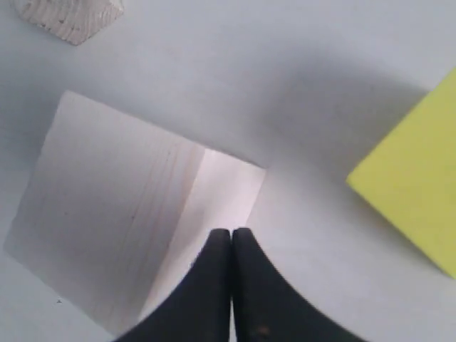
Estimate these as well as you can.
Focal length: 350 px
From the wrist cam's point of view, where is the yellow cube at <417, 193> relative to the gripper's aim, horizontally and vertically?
Right by 0.060 metres and up by 0.022 metres.
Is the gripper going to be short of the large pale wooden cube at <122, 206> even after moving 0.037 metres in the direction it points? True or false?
False.
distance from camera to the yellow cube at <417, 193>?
0.114 metres.
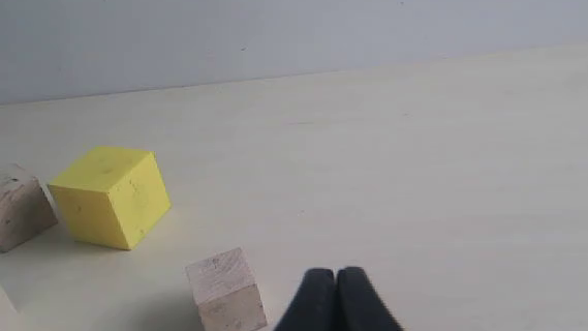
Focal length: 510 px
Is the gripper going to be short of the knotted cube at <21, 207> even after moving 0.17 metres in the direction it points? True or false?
True.
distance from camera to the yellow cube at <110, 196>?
0.393 metres.
